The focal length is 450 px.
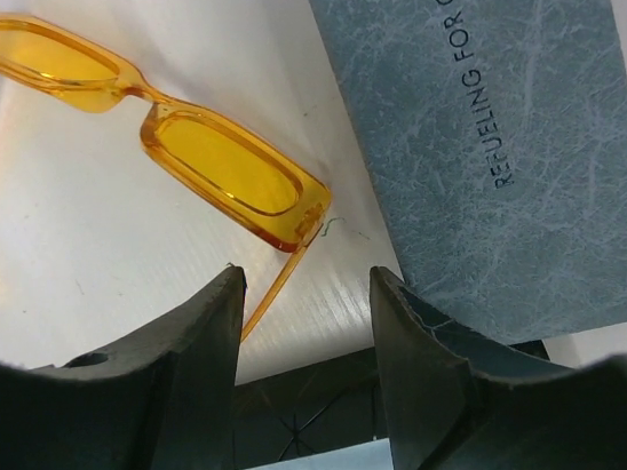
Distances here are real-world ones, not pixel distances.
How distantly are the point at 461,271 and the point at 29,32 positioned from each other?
177mm

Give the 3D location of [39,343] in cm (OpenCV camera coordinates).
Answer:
(-13.6, 5.4, 22.0)

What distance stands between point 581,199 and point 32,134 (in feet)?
0.67

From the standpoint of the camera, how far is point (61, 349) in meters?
0.22

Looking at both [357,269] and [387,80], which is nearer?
[387,80]

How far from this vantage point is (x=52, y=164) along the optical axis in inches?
7.38

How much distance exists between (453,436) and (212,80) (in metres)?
0.14

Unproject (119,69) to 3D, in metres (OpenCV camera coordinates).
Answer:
(-0.071, -0.061, 0.160)

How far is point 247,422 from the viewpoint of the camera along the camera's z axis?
17.2 cm

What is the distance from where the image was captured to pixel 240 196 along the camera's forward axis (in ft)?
0.43

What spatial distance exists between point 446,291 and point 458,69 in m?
0.06

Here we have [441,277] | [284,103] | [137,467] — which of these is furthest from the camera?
[284,103]

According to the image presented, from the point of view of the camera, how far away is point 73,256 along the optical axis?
199 millimetres

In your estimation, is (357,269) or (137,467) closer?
(137,467)

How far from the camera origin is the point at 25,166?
191mm

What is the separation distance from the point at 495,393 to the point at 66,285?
205 millimetres

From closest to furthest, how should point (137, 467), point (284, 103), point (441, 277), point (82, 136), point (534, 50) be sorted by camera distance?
point (137, 467), point (534, 50), point (441, 277), point (284, 103), point (82, 136)

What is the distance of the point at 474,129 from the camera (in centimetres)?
11.3

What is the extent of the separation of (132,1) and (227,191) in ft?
0.29

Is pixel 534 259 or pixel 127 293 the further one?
pixel 127 293

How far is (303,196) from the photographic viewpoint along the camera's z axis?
149 mm

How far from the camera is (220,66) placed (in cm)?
15.8

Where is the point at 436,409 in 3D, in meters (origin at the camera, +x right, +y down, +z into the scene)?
(0.020, 0.028, 0.072)
